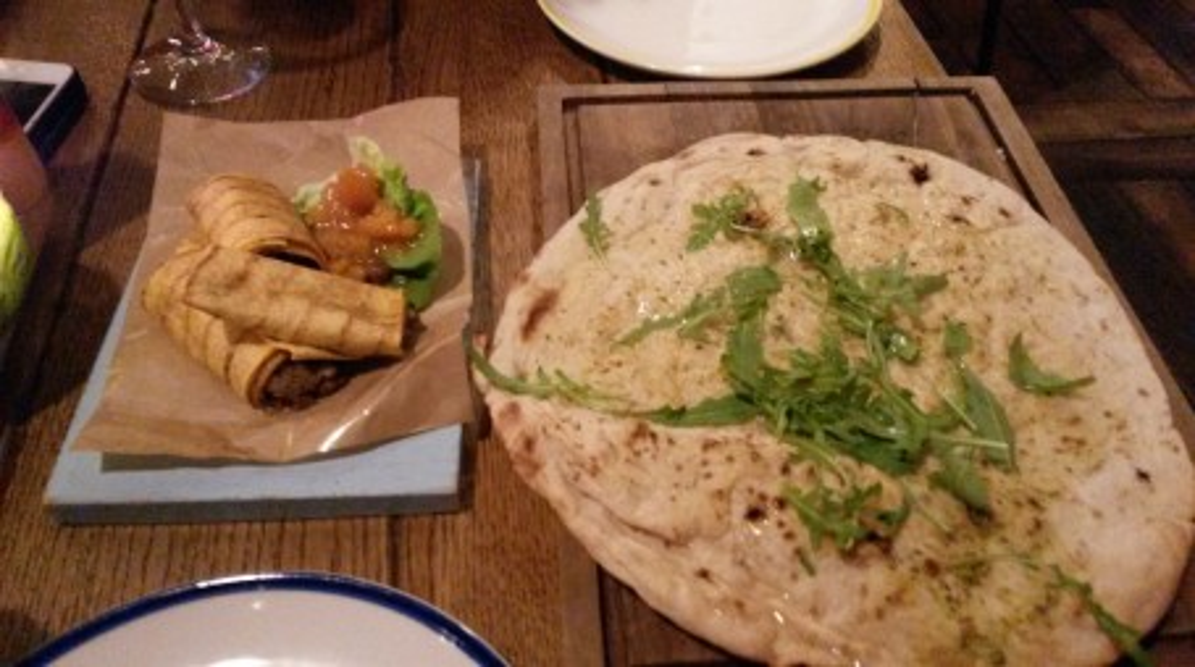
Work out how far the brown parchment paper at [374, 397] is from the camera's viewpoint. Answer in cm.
73.0 cm.

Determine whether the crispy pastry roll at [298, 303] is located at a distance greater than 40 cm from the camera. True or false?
True.

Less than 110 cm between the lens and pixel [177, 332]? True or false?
True.

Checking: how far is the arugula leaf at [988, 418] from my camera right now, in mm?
710 mm.

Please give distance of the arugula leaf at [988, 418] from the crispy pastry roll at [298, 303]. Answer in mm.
316 mm.

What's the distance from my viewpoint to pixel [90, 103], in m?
0.922 m.

